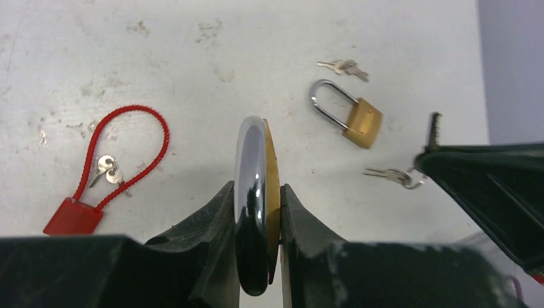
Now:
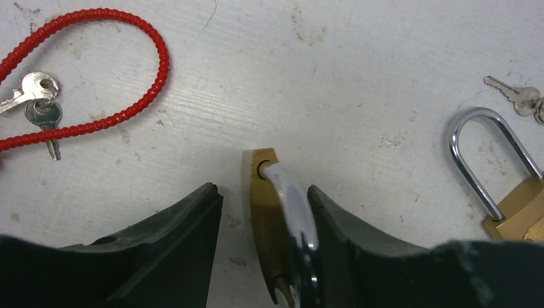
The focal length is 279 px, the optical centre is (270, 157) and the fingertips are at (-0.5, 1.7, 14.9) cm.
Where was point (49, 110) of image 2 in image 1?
[116, 173]
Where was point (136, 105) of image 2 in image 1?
[161, 151]
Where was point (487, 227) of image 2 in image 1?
[344, 134]
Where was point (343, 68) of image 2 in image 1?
[250, 87]
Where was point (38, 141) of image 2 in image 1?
[120, 192]
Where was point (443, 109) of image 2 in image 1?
[304, 87]
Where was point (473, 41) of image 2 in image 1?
[304, 47]
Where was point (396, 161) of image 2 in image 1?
[293, 121]
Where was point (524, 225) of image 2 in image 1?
[358, 125]
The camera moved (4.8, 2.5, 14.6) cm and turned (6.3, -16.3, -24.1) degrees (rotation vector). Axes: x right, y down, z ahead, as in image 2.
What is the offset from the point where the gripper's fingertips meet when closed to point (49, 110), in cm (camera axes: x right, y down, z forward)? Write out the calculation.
Same point in image 1: (116, 173)
Lens distortion: small
Without the rotation = (116, 173) rotated by (-6.3, 16.3, 24.1) degrees = (206, 158)
Disparity in x = 206 − 49 = 157 px
Pixels from centre = 206 − 270 = -64 px
Depth = (focal length × move right − pixels from centre × move ahead) / disparity = (279 × 4.8 − (-64) × 14.6) / 157 = (1339.2 − (-934.4)) / 157 = 2273.6 / 157 = 14.5 cm
Right of the camera ≈ -11.7 cm
Down from the camera ≈ -2.5 cm
From the fingertips = (right, down, depth) − fingertips = (-11.7, -2.5, 14.5) − (-0.5, 1.7, 14.9) = (-11.2, -4.2, -0.4) cm
Would the fingertips close on that exact spot? no
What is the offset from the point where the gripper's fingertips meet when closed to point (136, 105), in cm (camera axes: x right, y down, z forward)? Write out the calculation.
Same point in image 1: (161, 151)
Lens distortion: small
Without the rotation = (161, 151) rotated by (-6.3, 16.3, 24.1) degrees = (248, 155)
Disparity in x = 248 − 136 = 112 px
Pixels from centre = 248 − 270 = -22 px
Depth = (focal length × move right − pixels from centre × move ahead) / disparity = (279 × 4.8 − (-22) × 14.6) / 112 = (1339.2 − (-321.2)) / 112 = 1660.4 / 112 = 14.8 cm
Right of the camera = (x − centre x) × depth / focal length = (136 − 270) × 14.8 / 279 = -7.1 cm
Down from the camera = (y − centre y) × depth / focal length = (105 − 157) × 14.8 / 279 = -2.8 cm
From the fingertips = (right, down, depth) − fingertips = (-7.1, -2.8, 14.8) − (-0.5, 1.7, 14.9) = (-6.6, -4.5, -0.1) cm
Would the fingertips close on that exact spot? no
